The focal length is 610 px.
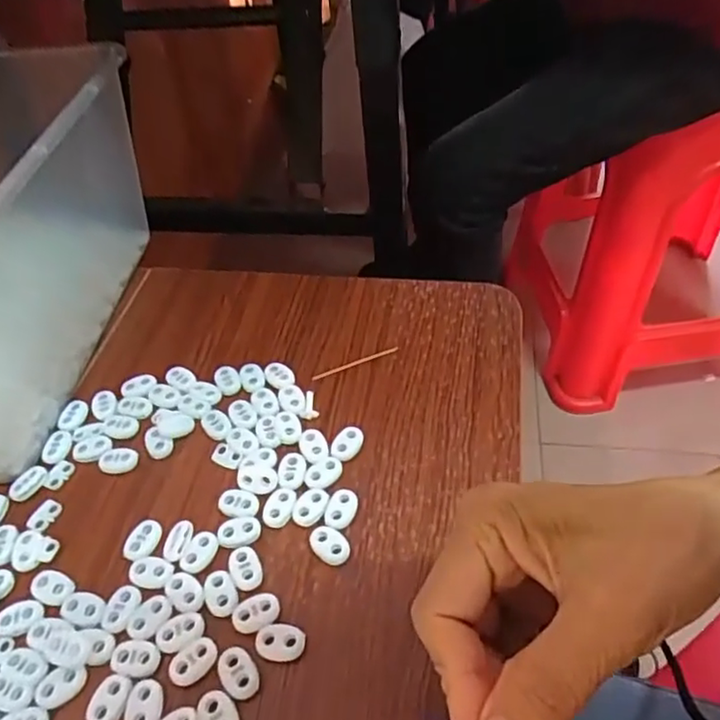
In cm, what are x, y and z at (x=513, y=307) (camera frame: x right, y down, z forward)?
(10.5, -3.6, 41.7)

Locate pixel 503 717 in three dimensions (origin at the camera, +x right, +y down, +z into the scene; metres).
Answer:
(0.043, 0.107, 0.182)

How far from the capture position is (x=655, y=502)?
207 millimetres

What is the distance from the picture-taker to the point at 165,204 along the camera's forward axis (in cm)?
59.2

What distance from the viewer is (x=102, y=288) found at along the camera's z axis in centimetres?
45.9

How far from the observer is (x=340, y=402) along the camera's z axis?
1.242 feet

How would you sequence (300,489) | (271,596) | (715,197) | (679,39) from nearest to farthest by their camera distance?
(271,596)
(300,489)
(679,39)
(715,197)

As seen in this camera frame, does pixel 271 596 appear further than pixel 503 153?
No

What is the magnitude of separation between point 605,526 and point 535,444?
0.777m

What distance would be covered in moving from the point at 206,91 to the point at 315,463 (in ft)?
4.562

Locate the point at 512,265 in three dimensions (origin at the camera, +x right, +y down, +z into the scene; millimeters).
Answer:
(260, -160, 1041)

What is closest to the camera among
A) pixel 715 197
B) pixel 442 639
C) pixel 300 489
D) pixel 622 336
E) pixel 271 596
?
pixel 442 639

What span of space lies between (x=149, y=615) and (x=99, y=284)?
0.263 m

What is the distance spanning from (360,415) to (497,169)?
433 mm

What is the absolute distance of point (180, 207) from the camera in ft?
1.951

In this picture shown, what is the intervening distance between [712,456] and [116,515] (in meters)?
0.882

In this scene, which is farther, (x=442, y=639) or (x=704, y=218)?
(x=704, y=218)

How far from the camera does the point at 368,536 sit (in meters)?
0.320

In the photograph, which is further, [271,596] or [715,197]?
[715,197]

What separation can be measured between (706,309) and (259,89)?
1.103 m

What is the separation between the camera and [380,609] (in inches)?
11.51

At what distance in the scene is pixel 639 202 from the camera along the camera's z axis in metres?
0.791

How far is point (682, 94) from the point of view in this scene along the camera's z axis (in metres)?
0.642
